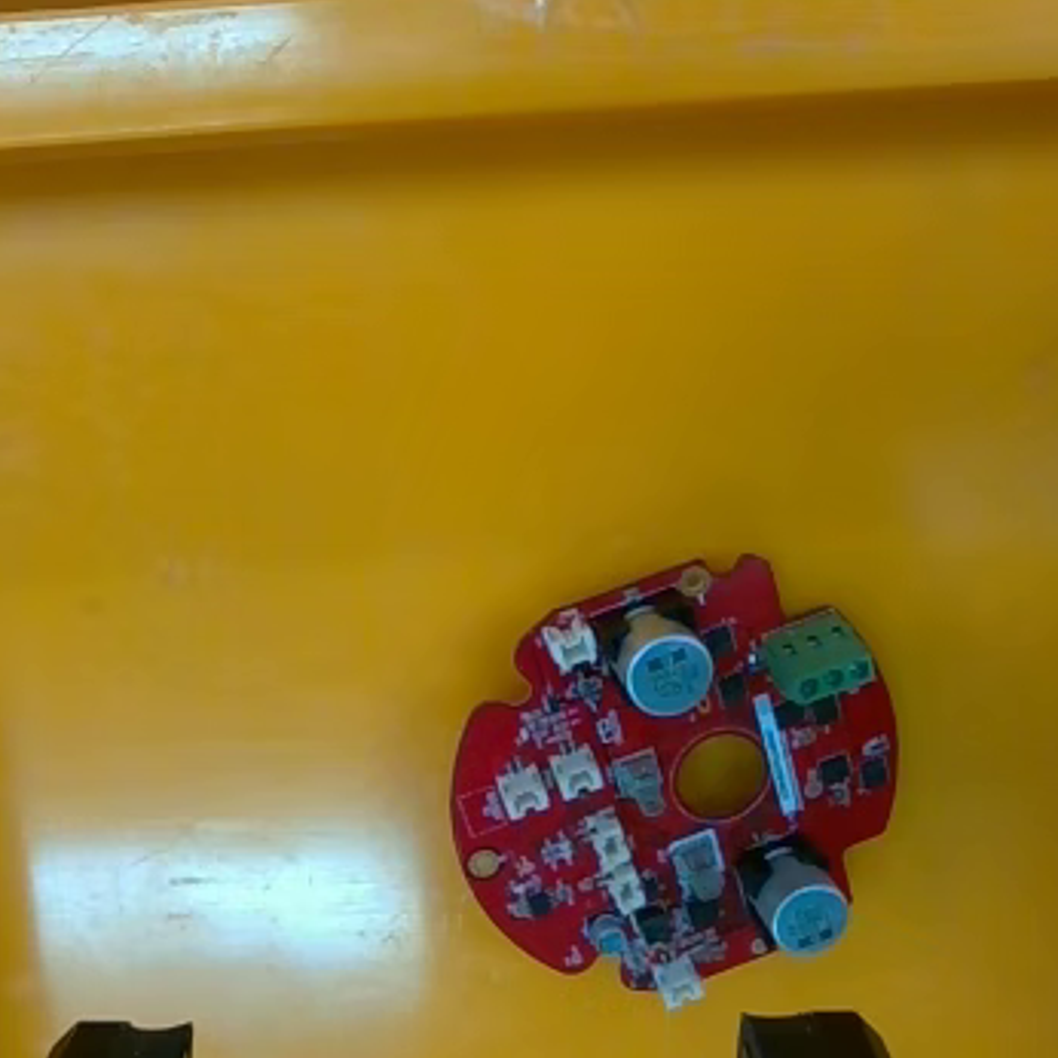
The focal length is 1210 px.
the round red circuit board at [579, 817] - width: 89 mm
distance from camera to the round red circuit board at [579, 817]: 233 mm
